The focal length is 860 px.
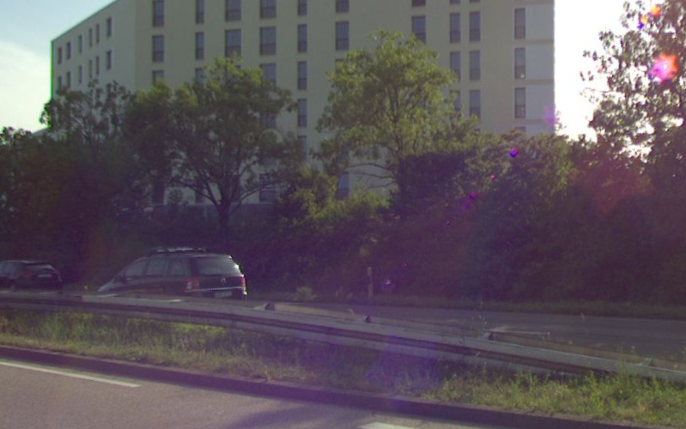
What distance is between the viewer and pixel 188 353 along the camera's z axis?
11.1 metres

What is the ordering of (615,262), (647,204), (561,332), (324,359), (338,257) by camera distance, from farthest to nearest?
1. (338,257)
2. (647,204)
3. (615,262)
4. (561,332)
5. (324,359)

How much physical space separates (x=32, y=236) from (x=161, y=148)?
14.1 metres

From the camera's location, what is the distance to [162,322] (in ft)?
43.1

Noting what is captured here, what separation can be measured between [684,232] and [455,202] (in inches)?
351

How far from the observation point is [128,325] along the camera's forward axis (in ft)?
47.4

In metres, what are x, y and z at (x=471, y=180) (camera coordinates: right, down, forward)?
(4.48, -1.12, 29.17)

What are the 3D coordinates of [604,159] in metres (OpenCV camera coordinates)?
(7.90, -1.62, 25.28)

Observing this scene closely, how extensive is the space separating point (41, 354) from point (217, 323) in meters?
2.47

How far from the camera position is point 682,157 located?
82.1ft

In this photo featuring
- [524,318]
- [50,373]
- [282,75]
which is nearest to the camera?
[50,373]

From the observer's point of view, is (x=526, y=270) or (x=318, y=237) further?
(x=318, y=237)

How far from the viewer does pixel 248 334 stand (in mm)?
11704

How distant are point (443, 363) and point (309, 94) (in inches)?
2339

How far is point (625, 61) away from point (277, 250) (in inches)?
645

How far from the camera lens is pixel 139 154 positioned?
118 feet

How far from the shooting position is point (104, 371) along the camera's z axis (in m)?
10.8

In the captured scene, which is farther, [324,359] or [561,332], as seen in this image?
[561,332]

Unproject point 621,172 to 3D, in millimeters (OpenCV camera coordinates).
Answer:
(8472, -1236, 25375)

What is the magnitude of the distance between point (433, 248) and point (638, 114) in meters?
7.41

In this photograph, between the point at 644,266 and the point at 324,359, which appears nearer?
the point at 324,359

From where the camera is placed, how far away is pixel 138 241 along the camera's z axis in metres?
41.9

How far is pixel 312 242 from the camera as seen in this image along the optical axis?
112 ft
